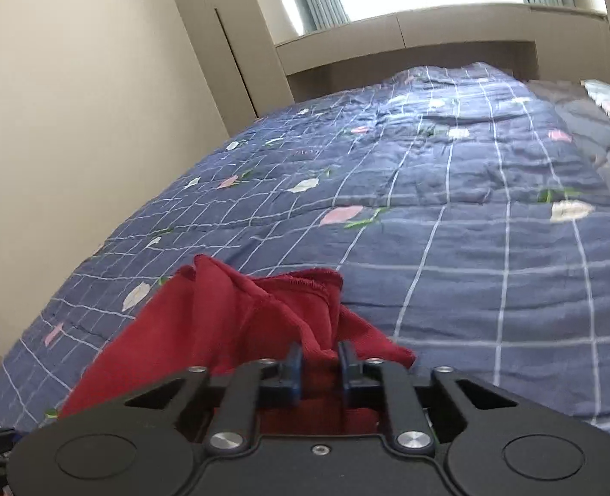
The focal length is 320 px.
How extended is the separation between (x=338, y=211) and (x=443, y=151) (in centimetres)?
18.9

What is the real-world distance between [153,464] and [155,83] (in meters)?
1.93

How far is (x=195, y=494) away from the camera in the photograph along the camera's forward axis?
38 mm

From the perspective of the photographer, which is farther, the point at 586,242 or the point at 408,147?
the point at 408,147

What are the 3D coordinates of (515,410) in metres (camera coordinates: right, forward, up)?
(0.049, 0.055, -0.037)

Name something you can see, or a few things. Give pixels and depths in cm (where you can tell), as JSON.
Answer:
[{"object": "red garment", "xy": [240, 314]}, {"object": "beige wall", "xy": [81, 125], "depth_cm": 114.6}]

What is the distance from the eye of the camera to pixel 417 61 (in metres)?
1.43

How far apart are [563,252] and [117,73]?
6.061 ft

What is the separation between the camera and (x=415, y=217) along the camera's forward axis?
29.9cm

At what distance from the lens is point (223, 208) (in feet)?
1.70

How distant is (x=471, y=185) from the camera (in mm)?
316

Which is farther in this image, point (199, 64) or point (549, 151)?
point (199, 64)

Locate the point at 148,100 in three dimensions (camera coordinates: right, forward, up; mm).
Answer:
(-862, 1463, 817)

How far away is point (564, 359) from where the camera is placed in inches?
5.27

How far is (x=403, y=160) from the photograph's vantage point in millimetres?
422

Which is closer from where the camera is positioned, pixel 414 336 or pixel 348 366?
pixel 348 366

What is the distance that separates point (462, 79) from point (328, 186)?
680 millimetres

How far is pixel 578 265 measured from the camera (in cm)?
17.7
